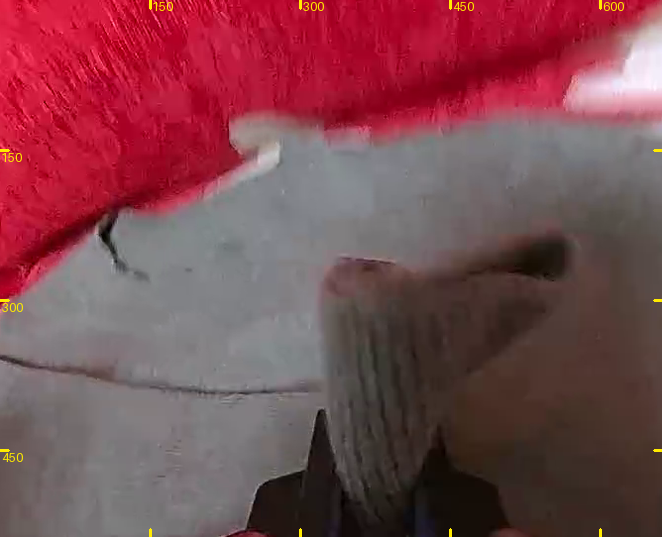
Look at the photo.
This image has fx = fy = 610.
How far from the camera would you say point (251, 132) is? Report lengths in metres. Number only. 0.265
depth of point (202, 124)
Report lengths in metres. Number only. 0.264
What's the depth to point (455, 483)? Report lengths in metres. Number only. 0.100
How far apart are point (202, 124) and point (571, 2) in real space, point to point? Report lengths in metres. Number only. 0.163
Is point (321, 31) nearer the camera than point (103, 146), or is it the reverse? point (321, 31)
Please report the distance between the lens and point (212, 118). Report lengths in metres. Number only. 0.259
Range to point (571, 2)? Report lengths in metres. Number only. 0.188
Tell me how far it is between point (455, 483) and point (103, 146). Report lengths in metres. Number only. 0.244
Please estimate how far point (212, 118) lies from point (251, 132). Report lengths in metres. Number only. 0.018
